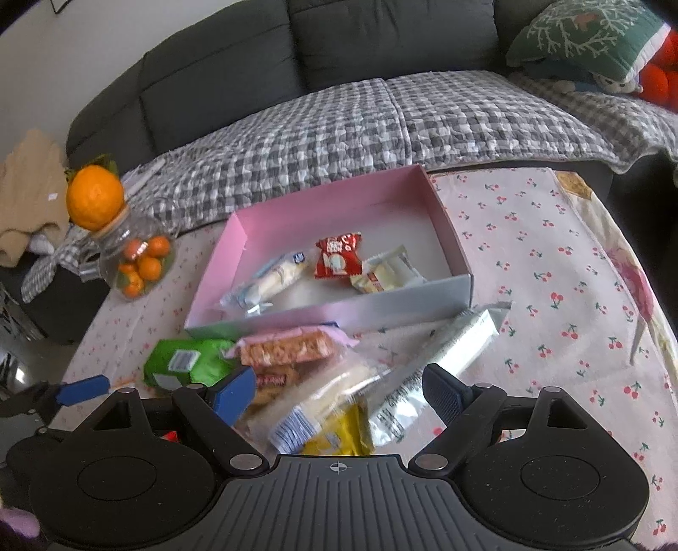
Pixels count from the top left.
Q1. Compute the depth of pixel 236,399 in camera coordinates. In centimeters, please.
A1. ~10.5 centimeters

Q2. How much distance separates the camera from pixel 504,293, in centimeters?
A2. ~24.5 centimeters

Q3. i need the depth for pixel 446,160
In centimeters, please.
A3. ~36.6 centimeters

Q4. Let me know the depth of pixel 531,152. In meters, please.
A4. ~0.333 meters

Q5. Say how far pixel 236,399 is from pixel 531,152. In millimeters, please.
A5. ~432 millimeters

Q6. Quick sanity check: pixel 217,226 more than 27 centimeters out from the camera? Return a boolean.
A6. true

